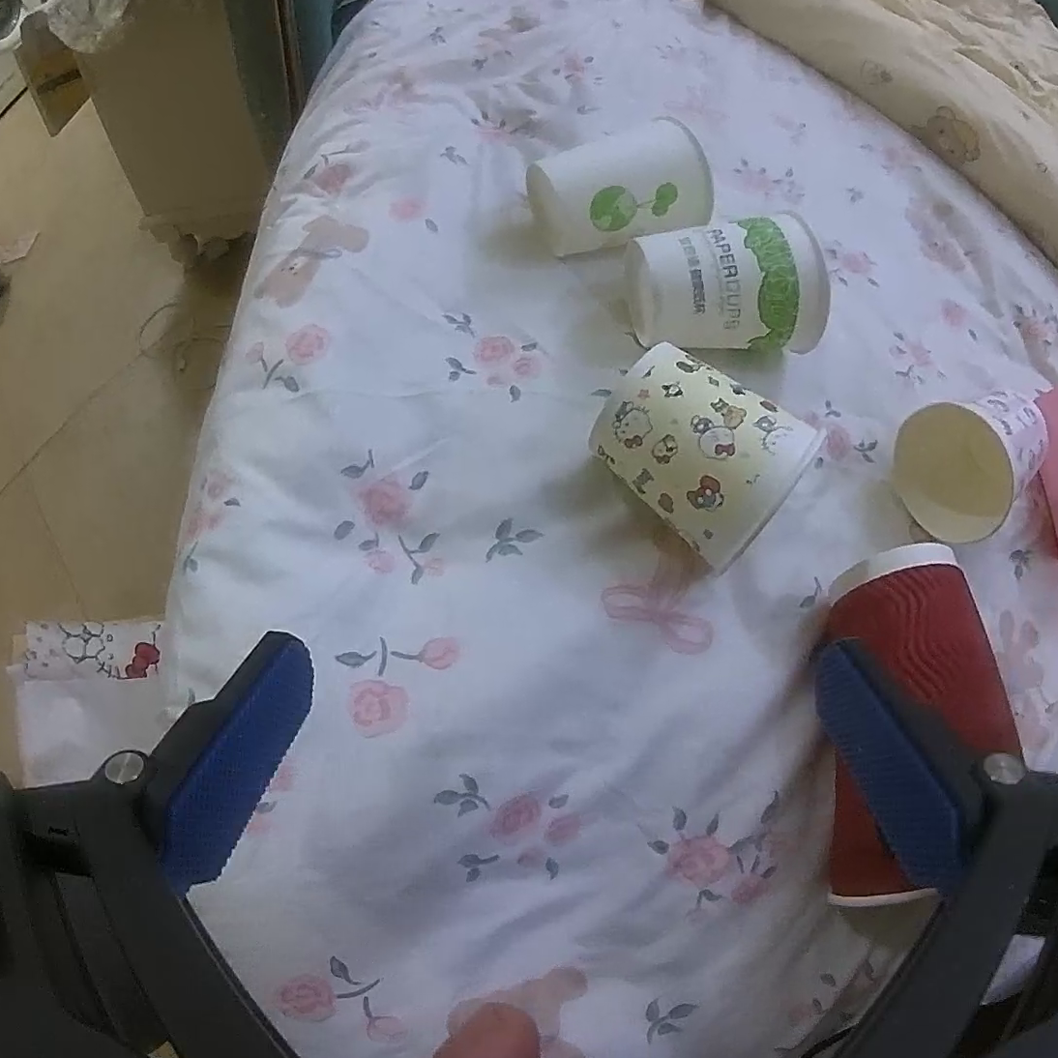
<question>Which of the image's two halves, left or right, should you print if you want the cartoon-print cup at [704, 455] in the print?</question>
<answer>right</answer>
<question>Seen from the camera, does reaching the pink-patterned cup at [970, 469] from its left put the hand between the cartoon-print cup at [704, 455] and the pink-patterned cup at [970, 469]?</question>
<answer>yes</answer>
